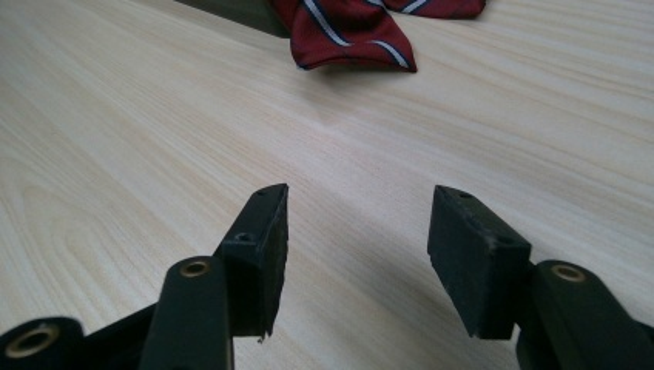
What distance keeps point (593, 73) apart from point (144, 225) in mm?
221

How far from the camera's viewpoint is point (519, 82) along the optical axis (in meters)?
0.15

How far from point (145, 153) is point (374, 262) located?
0.458ft

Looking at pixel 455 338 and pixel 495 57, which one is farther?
pixel 495 57

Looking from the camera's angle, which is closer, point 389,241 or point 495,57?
point 389,241

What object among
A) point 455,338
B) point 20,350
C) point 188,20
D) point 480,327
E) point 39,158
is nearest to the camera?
point 20,350

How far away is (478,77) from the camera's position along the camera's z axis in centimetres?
16.0

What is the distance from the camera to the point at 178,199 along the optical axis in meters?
0.17

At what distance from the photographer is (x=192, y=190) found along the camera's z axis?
169mm

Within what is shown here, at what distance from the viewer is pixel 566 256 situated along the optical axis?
120mm

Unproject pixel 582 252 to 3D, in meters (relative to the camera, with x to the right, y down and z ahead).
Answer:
(0.092, 0.024, 0.119)

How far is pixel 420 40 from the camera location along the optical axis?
17.8cm

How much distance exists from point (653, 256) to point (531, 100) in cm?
7.4

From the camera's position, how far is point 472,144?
0.15m

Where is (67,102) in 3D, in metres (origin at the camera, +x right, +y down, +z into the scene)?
(-0.174, -0.055, 0.223)

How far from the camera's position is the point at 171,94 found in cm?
20.3

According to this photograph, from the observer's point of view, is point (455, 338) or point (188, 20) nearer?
point (455, 338)

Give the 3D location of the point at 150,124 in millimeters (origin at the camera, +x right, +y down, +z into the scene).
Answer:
(-103, -36, 196)

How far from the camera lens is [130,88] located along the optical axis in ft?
0.70

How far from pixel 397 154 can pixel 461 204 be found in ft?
0.23

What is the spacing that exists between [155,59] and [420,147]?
184mm

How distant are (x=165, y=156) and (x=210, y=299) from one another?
14.5 centimetres

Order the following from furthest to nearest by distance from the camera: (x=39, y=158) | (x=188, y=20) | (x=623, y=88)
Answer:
(x=188, y=20) > (x=39, y=158) > (x=623, y=88)
